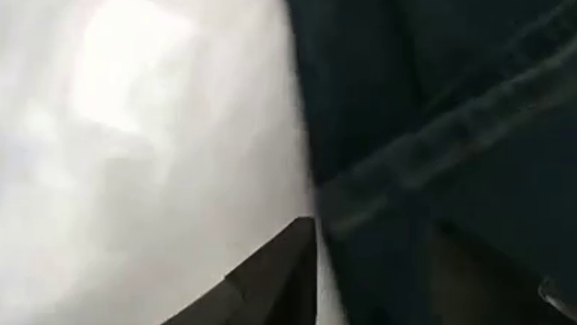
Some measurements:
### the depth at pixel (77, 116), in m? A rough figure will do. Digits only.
0.18

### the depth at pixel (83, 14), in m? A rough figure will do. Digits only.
0.18

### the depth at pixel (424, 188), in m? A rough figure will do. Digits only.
0.19

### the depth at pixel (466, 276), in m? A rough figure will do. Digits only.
0.08

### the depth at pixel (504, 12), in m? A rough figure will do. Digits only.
0.19

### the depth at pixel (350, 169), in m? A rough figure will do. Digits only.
0.19

